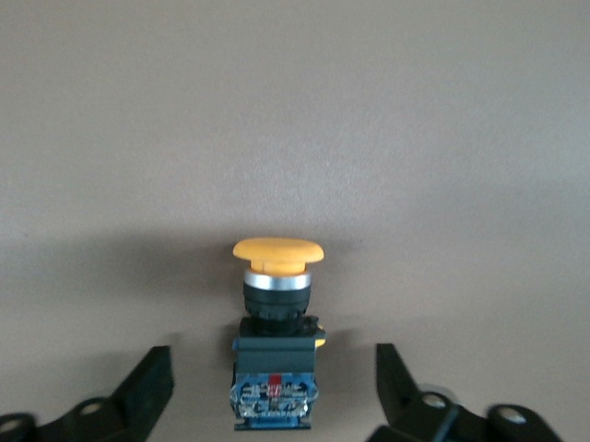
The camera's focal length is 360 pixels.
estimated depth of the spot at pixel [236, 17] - 0.17 m
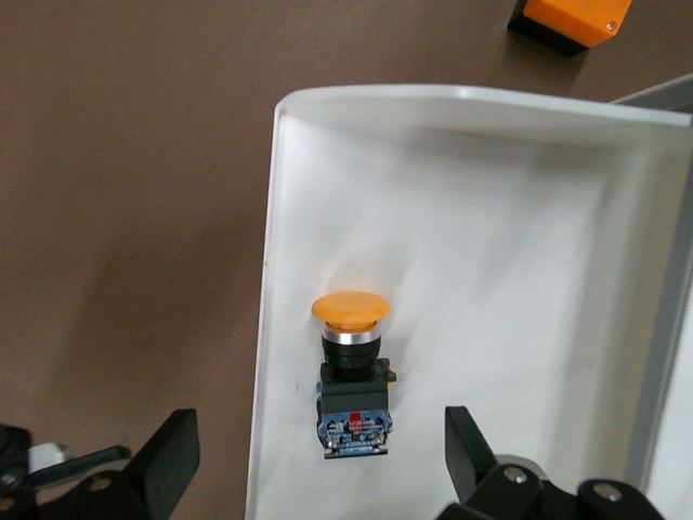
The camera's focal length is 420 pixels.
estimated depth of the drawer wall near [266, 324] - 0.22 m
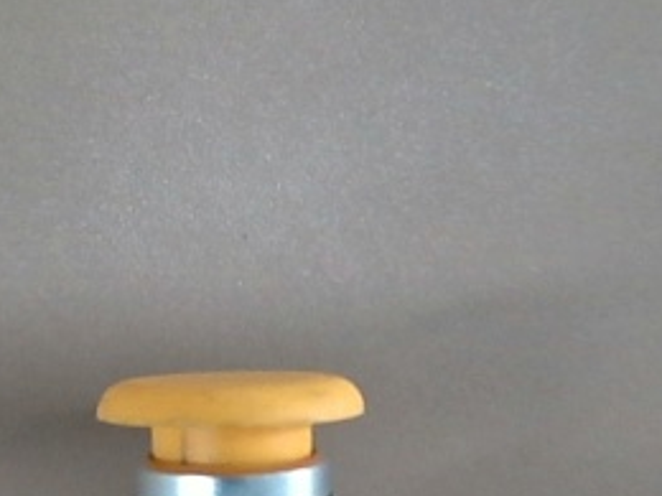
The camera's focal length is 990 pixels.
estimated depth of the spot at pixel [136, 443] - 0.22 m
